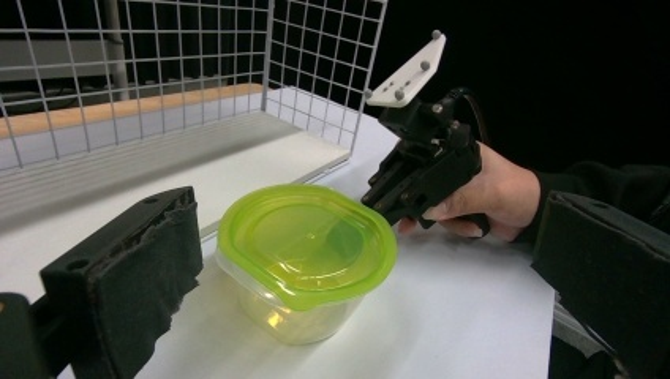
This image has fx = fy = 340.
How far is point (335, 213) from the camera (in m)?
0.236
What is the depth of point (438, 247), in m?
0.323
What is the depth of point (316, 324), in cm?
20.0
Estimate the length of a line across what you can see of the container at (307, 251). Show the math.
Real size ≈ 10.0 cm
Edges: (245, 310), (348, 199)
Apparent size = √((348 − 245)² + (310 − 199)²) = 151 px
